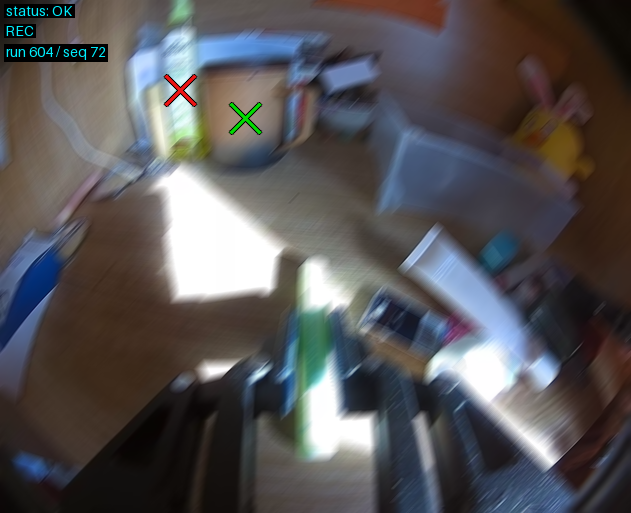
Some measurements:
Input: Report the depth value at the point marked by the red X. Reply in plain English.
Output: The point marked by the red X sits 18 cm from the camera.
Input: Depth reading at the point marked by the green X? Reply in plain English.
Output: The distance between the camera and the point marked by the green X comes out to 18 cm.
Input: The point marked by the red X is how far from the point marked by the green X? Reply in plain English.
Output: The 3D distance between the point marked by the green X and the point marked by the red X comes to 10 cm.
